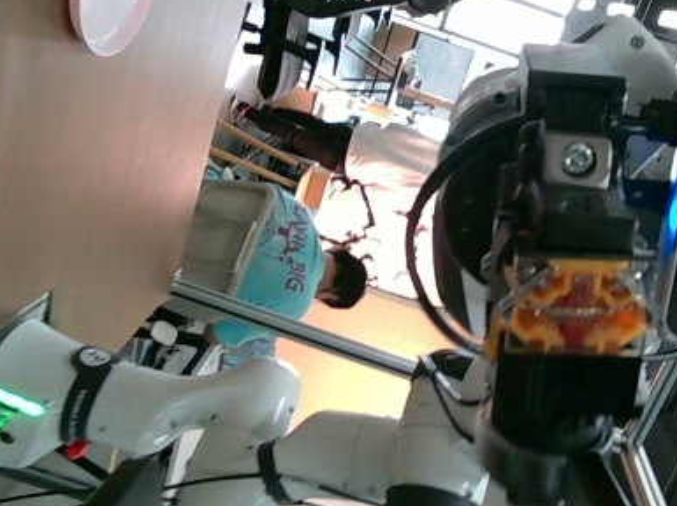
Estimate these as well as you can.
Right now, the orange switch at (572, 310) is 67 mm from the gripper tips.
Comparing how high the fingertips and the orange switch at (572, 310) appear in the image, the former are lower.
